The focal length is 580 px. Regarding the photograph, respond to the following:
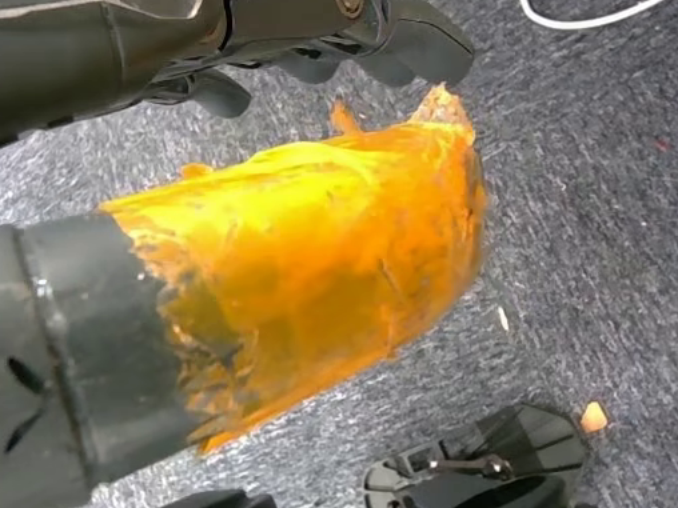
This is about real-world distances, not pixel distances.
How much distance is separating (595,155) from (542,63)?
12.4 centimetres

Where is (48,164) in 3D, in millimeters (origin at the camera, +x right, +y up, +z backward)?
(-522, 161, -1003)

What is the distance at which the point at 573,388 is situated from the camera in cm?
62.4

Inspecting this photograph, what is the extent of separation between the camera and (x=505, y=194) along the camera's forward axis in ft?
2.188

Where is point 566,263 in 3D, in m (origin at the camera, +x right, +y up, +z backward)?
(0.246, -0.010, -0.635)

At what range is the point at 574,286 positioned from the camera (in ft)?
2.068

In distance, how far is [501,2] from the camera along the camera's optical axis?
2.244ft

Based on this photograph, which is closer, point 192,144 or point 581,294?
point 581,294

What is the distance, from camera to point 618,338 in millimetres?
610

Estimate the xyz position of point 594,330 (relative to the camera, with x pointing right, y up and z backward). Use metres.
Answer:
(0.268, -0.080, -0.620)

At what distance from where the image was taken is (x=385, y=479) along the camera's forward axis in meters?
0.691

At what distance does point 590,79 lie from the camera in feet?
2.093

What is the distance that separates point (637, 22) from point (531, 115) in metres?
0.143

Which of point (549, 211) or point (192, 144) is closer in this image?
point (549, 211)

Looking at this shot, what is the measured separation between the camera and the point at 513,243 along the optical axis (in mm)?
660

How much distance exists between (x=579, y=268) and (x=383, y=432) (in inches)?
11.75

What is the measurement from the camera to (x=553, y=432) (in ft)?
2.037

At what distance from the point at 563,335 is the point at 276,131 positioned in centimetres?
44.9

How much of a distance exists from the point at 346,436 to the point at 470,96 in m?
0.445

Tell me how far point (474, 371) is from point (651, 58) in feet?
1.280

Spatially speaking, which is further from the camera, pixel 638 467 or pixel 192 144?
pixel 192 144
